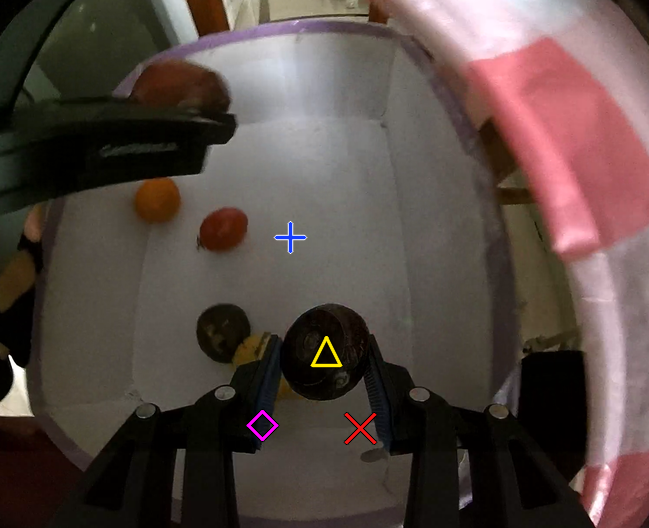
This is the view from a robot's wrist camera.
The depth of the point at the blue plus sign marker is 8.4in.
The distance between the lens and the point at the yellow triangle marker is 4.0in.
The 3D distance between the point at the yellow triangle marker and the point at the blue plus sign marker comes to 5.0in.
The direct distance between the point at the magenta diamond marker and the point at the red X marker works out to 4.9in.
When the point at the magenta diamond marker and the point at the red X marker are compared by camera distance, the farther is the point at the red X marker.
